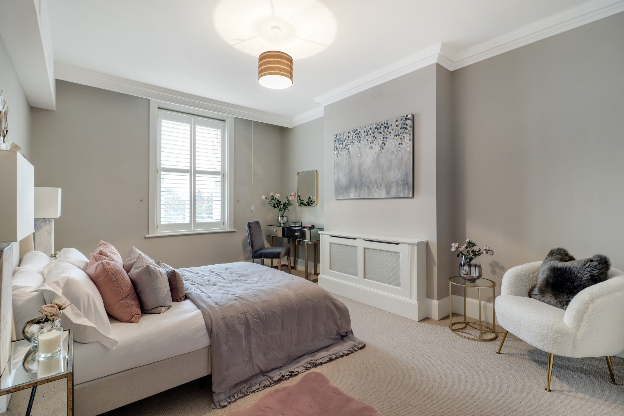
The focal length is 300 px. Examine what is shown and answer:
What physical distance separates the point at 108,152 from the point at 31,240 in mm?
1677

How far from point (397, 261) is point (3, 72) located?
360 centimetres

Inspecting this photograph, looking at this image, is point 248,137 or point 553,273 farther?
point 248,137

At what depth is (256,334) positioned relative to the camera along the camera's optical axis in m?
2.03

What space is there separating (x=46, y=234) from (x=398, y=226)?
356 centimetres

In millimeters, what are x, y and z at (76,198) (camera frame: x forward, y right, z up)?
(3723, -2890, 123)

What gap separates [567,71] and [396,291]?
8.13ft

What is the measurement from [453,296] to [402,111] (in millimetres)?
2072

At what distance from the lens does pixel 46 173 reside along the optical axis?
354 centimetres

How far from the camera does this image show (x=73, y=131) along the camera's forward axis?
371 cm

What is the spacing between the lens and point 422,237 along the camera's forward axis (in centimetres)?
319

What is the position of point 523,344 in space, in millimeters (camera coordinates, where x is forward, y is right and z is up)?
(2533, 1763, -1142)

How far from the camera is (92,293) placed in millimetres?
1669

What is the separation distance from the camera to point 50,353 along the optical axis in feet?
4.18

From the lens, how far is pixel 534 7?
7.88 ft

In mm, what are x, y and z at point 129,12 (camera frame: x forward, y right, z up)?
(2438, -1466, 1573)

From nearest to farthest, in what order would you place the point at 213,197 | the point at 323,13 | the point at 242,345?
the point at 242,345 < the point at 323,13 < the point at 213,197

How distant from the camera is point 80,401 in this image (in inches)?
58.9

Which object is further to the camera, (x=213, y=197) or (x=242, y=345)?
(x=213, y=197)

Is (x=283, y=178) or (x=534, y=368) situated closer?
(x=534, y=368)

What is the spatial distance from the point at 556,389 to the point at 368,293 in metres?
1.82

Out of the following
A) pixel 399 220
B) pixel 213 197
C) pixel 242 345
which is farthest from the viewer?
pixel 213 197

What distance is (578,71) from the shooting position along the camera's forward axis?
2492 mm
